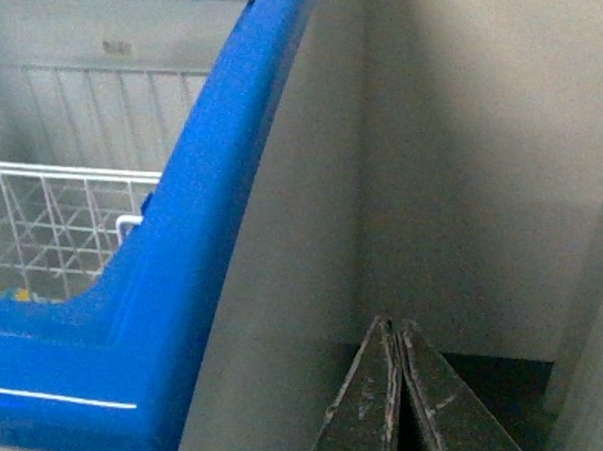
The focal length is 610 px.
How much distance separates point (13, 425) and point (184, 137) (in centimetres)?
12.6

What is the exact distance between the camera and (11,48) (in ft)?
2.429

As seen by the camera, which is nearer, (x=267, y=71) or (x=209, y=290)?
(x=209, y=290)

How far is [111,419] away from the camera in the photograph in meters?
0.176

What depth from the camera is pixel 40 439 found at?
184mm

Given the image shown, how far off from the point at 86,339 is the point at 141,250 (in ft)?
0.121

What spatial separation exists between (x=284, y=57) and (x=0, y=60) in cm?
57.5

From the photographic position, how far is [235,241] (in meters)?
0.238

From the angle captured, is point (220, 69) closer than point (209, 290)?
No

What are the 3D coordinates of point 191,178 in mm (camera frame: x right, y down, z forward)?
(-42, -18, 239)

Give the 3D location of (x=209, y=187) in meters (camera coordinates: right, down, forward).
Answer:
(-0.035, -0.014, 0.234)

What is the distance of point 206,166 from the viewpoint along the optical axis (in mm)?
243

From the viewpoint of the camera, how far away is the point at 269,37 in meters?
0.317

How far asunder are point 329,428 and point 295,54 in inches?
11.21

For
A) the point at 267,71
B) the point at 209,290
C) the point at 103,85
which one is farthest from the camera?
the point at 103,85

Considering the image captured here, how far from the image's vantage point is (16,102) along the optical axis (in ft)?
2.561

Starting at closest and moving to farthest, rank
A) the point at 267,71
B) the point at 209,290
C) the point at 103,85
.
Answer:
the point at 209,290, the point at 267,71, the point at 103,85

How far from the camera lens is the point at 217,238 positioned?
0.720ft

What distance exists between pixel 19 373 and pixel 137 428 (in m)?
0.040

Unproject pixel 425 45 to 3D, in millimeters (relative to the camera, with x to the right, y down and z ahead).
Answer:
(148, -215, 713)

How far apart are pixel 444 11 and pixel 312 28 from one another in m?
0.368

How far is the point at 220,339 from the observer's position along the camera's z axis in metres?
0.229
